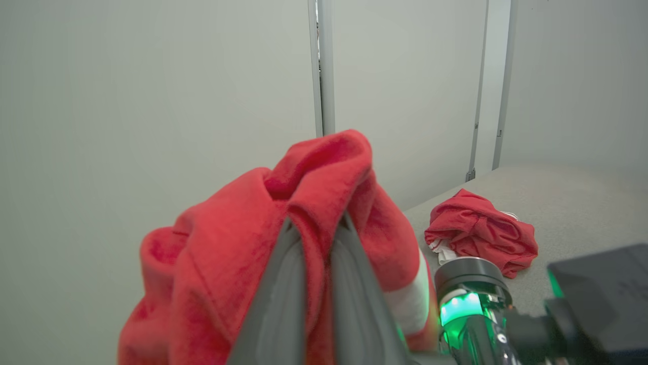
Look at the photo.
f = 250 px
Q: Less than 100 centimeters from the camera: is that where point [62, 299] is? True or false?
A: True
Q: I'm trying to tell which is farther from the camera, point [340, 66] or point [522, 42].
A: Point [522, 42]
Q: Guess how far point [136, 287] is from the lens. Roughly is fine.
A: Approximately 54 centimeters
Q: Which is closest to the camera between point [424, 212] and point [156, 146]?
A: Point [156, 146]
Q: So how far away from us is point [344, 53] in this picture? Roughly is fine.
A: Approximately 76 centimeters
